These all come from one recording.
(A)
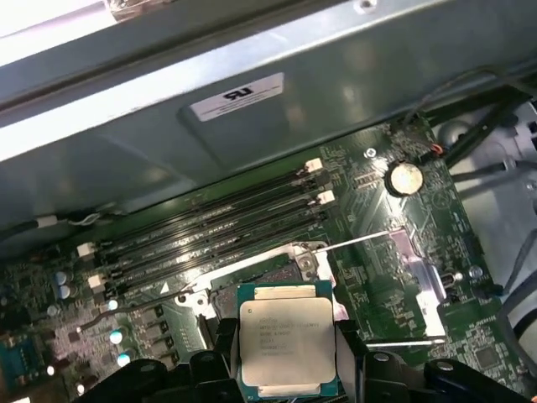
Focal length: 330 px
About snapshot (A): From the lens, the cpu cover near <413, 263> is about 21.0 centimetres away.
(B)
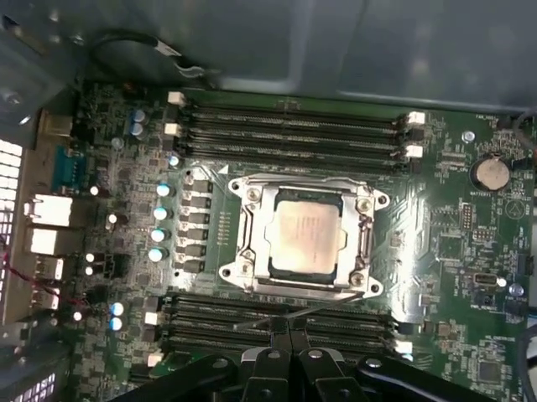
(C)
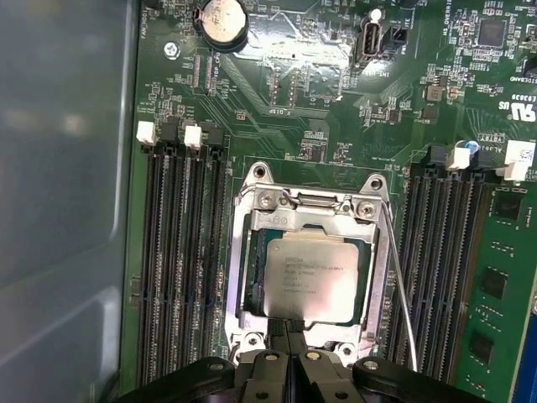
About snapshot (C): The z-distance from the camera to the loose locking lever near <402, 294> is 16.2 centimetres.
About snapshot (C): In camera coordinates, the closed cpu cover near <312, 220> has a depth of 15.4 centimetres.
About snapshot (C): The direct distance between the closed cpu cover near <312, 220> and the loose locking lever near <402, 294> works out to 5.9 centimetres.
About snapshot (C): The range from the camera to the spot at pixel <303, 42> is 15.4 centimetres.
